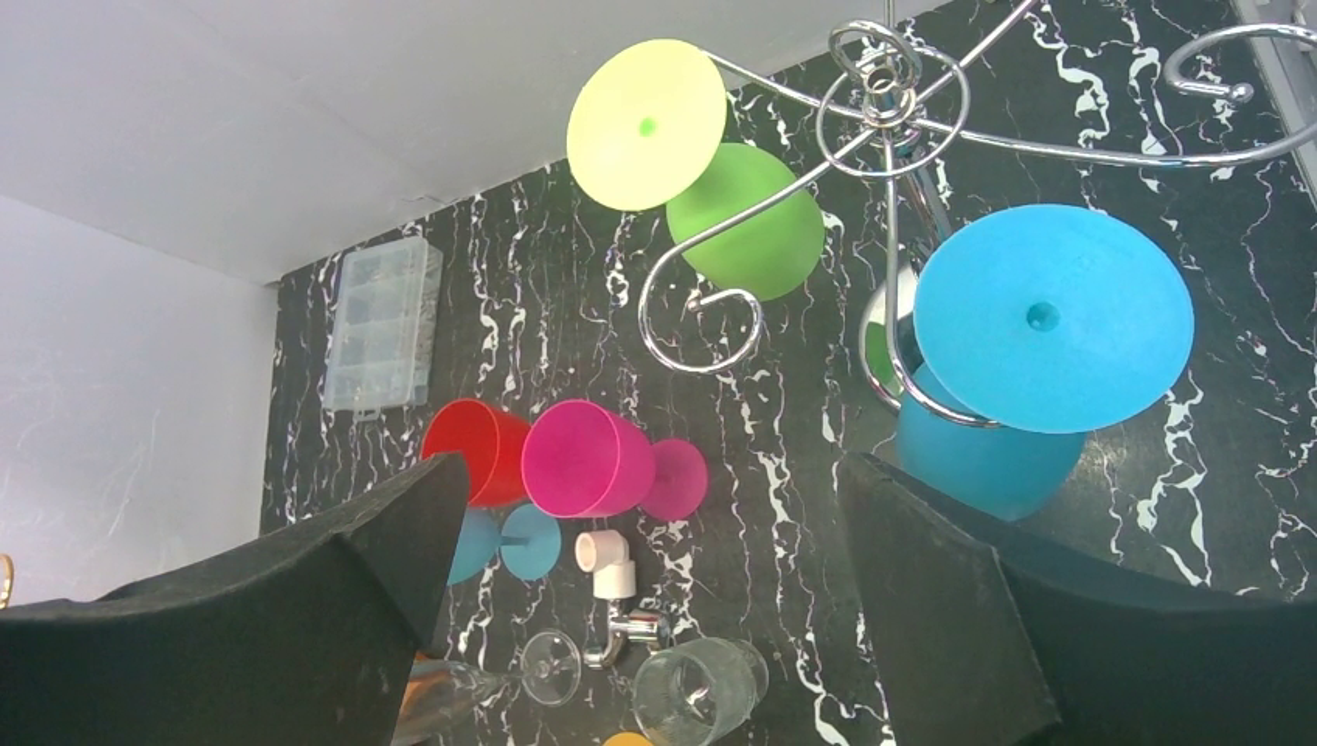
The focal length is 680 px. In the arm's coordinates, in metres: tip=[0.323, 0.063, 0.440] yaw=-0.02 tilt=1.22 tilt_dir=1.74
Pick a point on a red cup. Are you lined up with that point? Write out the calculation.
Red cup: pixel (472, 431)
Spot straight below the gripper: (920, 549)
Error right in the picture: about -0.323 m
Error up in the picture: about 0.103 m
Picture right, in the arm's axes = (cos(yaw), sin(yaw)) = (cos(-0.02), sin(-0.02)) = (1.000, -0.020)
Picture up, in the arm's axes = (-sin(yaw), cos(yaw)) = (0.020, 1.000)
Move = error right * picture right + error up * picture up = -0.323 * (1.000, -0.020) + 0.103 * (0.020, 1.000) = (-0.321, 0.109) m
Target = tip + move = (0.323, 0.063) + (-0.321, 0.109) = (0.002, 0.172) m
Length of the move = sqrt((-0.321)^2 + 0.109^2) = 0.339 m
Lined up (within 0.02 m)? 0.339 >= 0.02, so no
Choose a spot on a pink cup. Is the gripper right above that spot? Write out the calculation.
Pink cup: pixel (583, 454)
Spot straight below the gripper: (920, 549)
Error right in the picture: about -0.221 m
Error up in the picture: about 0.075 m
Picture right, in the arm's axes = (cos(yaw), sin(yaw)) = (cos(-0.02), sin(-0.02)) = (1.000, -0.020)
Picture up, in the arm's axes = (-sin(yaw), cos(yaw)) = (0.020, 1.000)
Move = error right * picture right + error up * picture up = -0.221 * (1.000, -0.020) + 0.075 * (0.020, 1.000) = (-0.220, 0.079) m
Target = tip + move = (0.323, 0.063) + (-0.220, 0.079) = (0.103, 0.142) m
Length of the move = sqrt((-0.220)^2 + 0.079^2) = 0.234 m
Lined up (within 0.02 m)? 0.234 >= 0.02, so no
